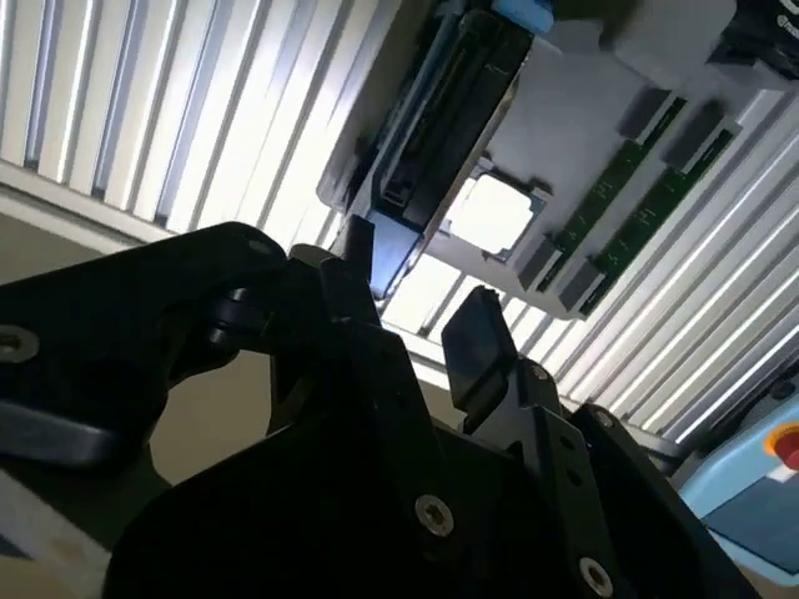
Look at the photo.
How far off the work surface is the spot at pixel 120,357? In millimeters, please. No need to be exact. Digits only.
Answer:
258
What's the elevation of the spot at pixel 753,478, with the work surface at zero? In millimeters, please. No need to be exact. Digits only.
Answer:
44
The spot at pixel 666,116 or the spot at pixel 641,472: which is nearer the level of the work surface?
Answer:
spot at pixel 666,116
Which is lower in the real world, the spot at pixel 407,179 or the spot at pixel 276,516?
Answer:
spot at pixel 407,179
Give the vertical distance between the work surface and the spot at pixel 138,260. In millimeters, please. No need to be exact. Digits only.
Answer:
235
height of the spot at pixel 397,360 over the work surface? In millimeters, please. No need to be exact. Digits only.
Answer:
244
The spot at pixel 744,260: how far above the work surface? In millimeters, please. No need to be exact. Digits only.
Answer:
0
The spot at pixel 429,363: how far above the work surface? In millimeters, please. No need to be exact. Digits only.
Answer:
0
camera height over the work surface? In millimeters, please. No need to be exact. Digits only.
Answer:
314
